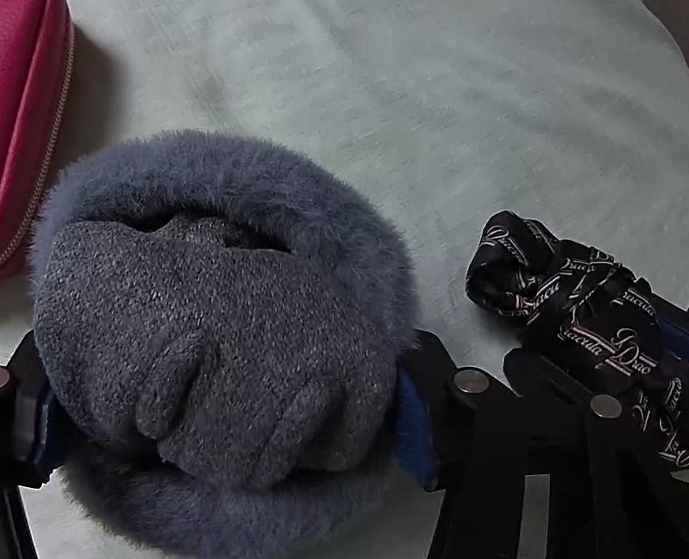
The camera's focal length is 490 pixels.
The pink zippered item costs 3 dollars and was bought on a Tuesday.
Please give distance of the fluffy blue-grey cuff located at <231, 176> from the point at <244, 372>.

0.035 m or so.

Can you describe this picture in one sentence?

A soft grey item with fluffy blue-grey trim sits between black gripper jaws above a pale cloth, with a bunched black printed fabric on the right and a pink zippered item at the top left.

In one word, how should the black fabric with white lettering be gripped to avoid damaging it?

Gently

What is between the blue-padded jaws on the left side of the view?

A soft grey item with fluffy trim

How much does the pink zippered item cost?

3 dollars

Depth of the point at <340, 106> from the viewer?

Somewhere near 0.145 m.

